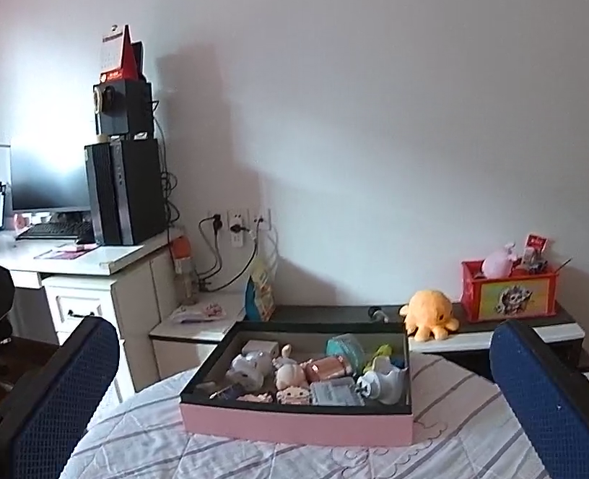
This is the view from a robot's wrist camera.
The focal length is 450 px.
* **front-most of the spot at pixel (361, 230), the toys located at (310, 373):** The toys located at (310, 373)
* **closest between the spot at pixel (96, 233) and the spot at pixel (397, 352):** The spot at pixel (397, 352)
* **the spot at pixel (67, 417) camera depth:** 0.09 m
